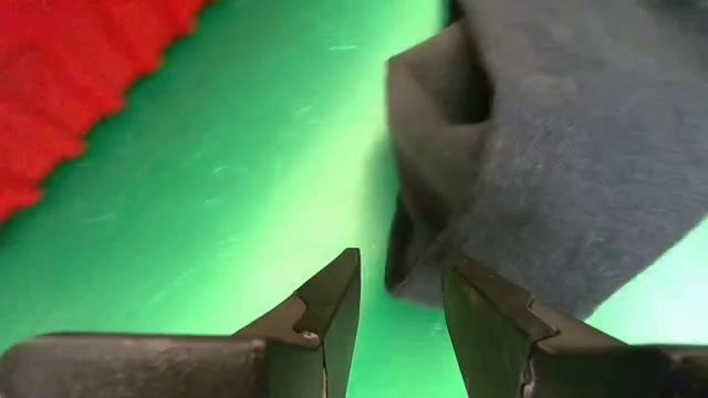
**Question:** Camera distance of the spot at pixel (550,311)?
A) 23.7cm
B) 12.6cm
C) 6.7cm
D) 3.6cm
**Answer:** C)

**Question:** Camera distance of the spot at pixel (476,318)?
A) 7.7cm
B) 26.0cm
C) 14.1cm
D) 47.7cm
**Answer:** A)

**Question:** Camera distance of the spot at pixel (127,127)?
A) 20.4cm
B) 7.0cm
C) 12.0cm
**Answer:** A)

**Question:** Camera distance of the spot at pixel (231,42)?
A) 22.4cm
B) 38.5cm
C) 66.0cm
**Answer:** A)

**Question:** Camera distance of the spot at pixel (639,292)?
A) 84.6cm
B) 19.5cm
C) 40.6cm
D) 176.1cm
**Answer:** B)

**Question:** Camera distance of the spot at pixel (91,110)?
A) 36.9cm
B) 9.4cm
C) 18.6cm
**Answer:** C)

